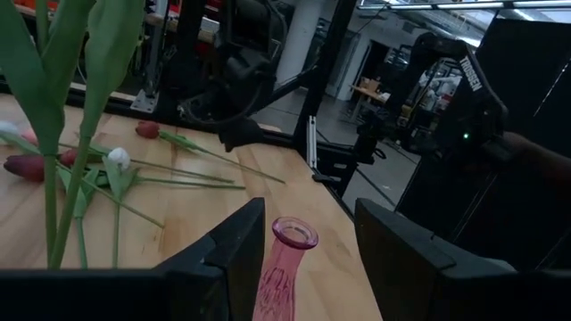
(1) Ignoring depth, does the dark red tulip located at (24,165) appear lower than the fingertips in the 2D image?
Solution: no
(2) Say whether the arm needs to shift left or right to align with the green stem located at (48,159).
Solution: left
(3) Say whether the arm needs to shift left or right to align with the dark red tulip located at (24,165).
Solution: left
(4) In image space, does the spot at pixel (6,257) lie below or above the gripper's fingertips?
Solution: below
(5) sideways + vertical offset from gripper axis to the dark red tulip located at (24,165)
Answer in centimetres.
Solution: left by 34.9 centimetres, then down by 7.3 centimetres
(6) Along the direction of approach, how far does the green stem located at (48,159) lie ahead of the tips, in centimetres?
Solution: 3.7 centimetres
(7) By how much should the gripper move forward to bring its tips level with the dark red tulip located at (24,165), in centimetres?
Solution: 24.7 centimetres
